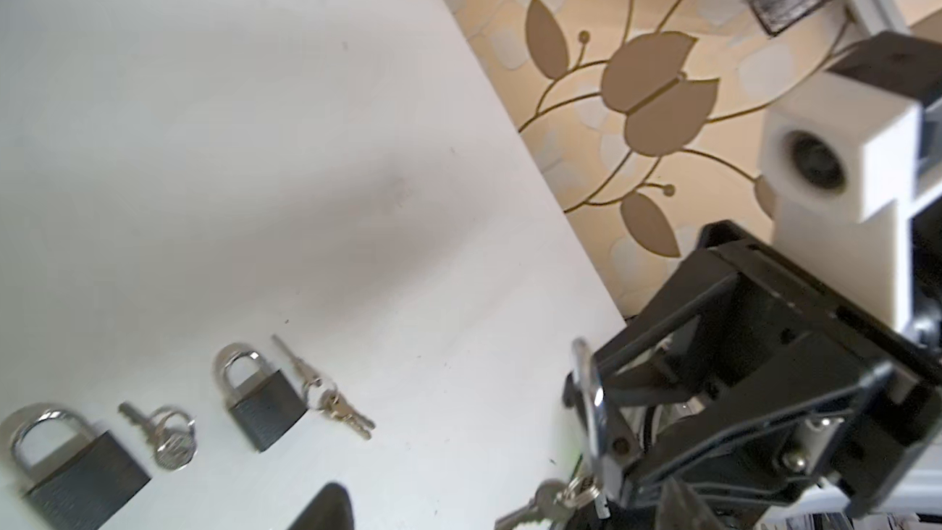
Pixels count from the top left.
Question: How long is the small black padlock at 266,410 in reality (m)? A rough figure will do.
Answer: Approx. 0.06m.

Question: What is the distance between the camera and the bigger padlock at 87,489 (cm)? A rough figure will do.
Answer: Approx. 20cm.

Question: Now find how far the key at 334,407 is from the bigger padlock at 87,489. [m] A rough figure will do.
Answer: Approx. 0.12m.

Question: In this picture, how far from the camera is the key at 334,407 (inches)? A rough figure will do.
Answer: Approx. 12in.

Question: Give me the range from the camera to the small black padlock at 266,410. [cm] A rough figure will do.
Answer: Approx. 26cm.

